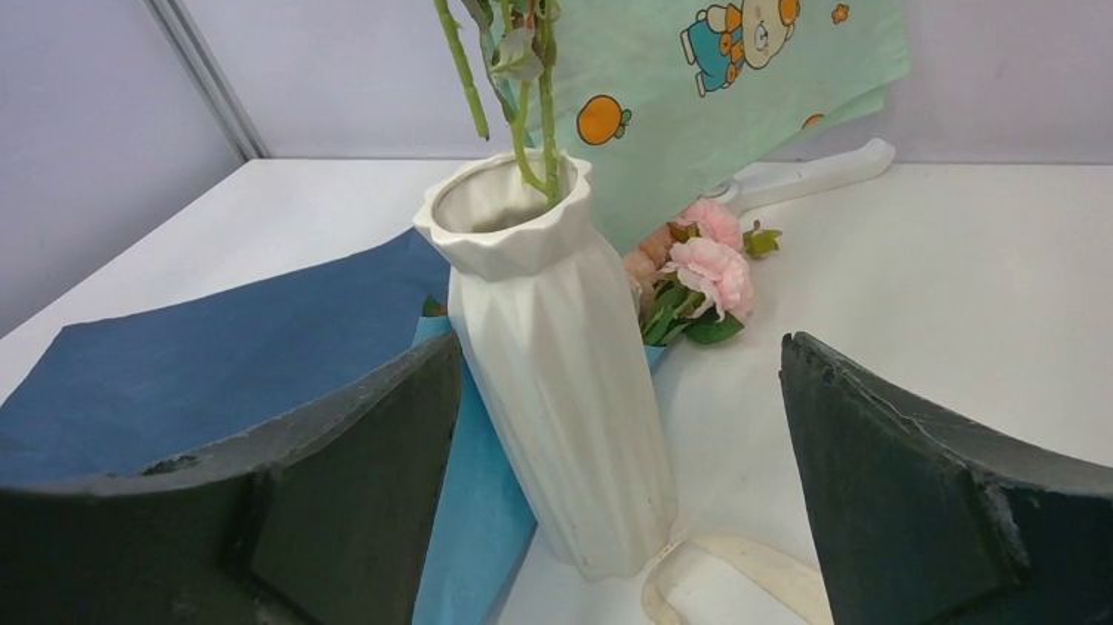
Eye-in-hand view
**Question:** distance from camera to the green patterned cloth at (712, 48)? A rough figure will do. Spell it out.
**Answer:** forty-five centimetres

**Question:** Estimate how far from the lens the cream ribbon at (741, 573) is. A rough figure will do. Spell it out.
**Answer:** thirty-six centimetres

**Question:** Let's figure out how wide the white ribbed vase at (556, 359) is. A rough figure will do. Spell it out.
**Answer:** seven centimetres

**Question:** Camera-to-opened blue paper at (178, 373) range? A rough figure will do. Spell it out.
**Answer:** fifty-seven centimetres

